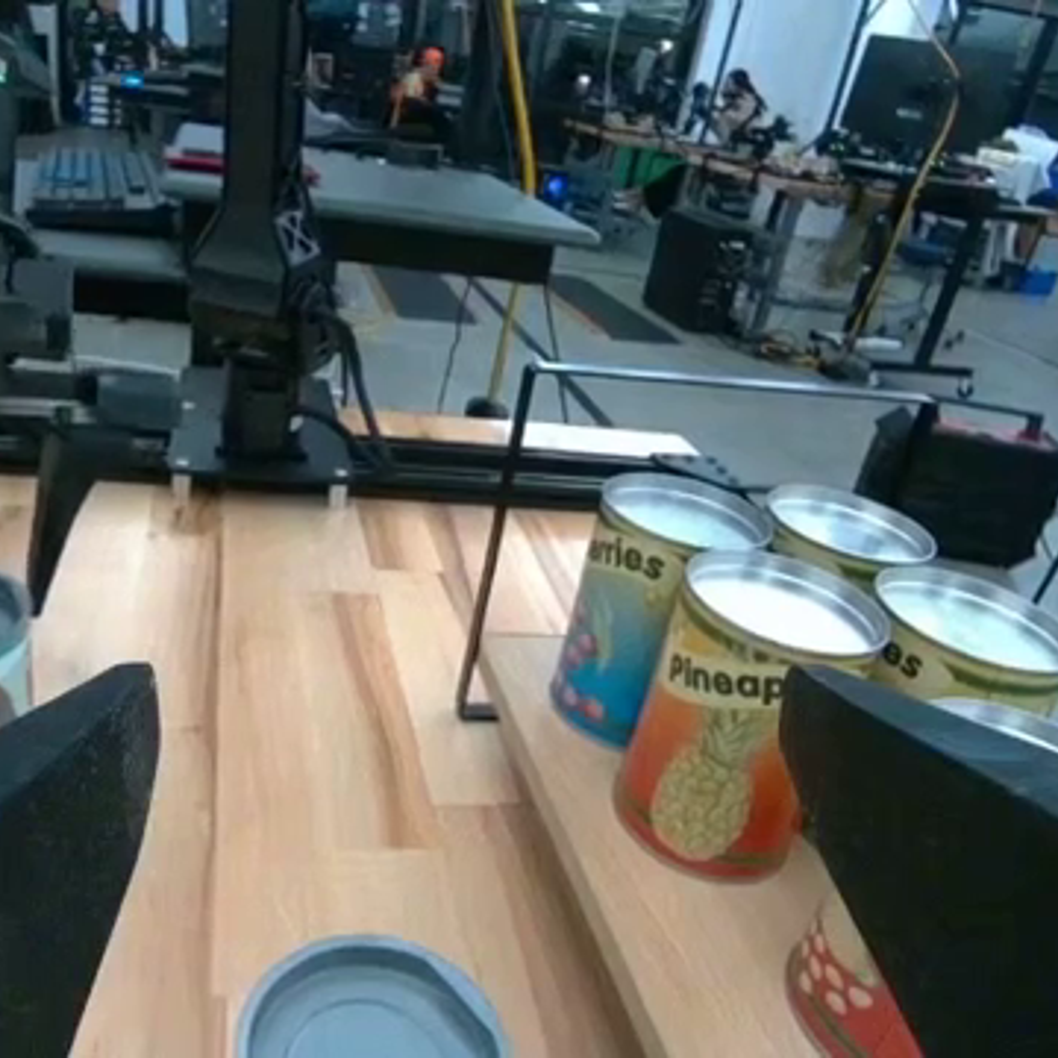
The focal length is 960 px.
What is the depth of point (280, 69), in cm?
54.1
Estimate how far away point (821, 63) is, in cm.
447.0
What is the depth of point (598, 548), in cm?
38.4
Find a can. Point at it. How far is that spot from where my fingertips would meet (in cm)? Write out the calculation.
Where the fingertips would meet: at (488, 694), depth: about 10.9 cm
Can: at (771, 615), depth: about 31.0 cm
Ahead = object depth - fingertip depth = 31.0 - 10.9 = 20.1 cm
Right of the fingertips: about 11.2 cm
Down from the fingertips: about 0.9 cm
Distance = sqrt(ahead^2 + right^2 + down^2) = sqrt(20.1^2 + 11.2^2 + 0.9^2) = 23.0 cm
